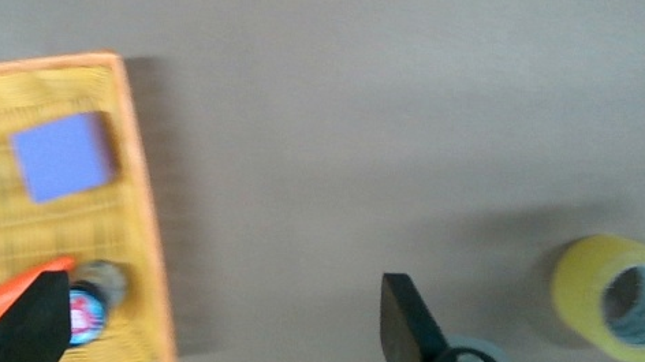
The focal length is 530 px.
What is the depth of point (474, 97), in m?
0.523
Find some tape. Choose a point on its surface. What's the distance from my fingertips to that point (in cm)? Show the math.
Where the fingertips would meet: at (225, 304), depth ≈ 16.4 cm
Tape: at (641, 313), depth ≈ 51.4 cm
Ahead = object depth − fingertip depth = 51.4 − 16.4 = 35.0 cm
Right of the fingertips ≈ 38.5 cm
Down from the fingertips ≈ 14.3 cm
Straight-line distance = √(ahead² + right² + down²) = √(35.0² + 38.5² + 14.3²) = 54.0 cm
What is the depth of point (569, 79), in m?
0.529
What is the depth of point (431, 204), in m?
0.522
